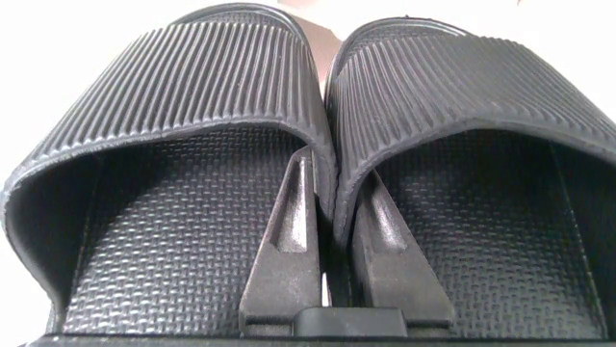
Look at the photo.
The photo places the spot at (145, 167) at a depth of 18.3 centimeters.
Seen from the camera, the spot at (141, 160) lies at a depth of 18.5 centimeters.
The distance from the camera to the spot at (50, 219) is 12.2 centimeters.
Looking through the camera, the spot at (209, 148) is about 19.4 centimeters away.
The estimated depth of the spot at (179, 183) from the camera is 18.0 centimeters.
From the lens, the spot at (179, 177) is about 18.2 centimeters away.
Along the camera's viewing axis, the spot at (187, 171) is 18.5 centimeters out.
